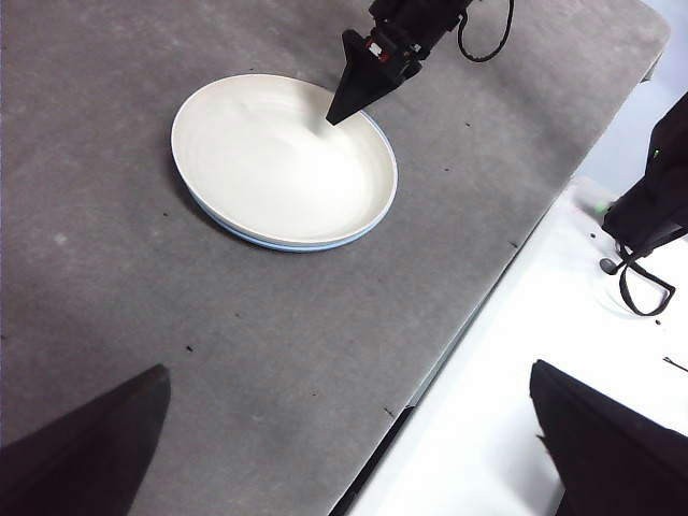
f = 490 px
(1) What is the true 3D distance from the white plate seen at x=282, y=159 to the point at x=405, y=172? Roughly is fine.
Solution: 129 mm
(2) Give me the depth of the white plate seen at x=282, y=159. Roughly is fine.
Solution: 466 mm
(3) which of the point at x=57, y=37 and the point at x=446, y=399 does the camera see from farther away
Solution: the point at x=57, y=37
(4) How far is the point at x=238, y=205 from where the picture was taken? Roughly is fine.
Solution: 429 mm
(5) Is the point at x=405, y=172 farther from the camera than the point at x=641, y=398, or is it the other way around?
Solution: the point at x=405, y=172
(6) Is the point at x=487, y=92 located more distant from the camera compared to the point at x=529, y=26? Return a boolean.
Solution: false
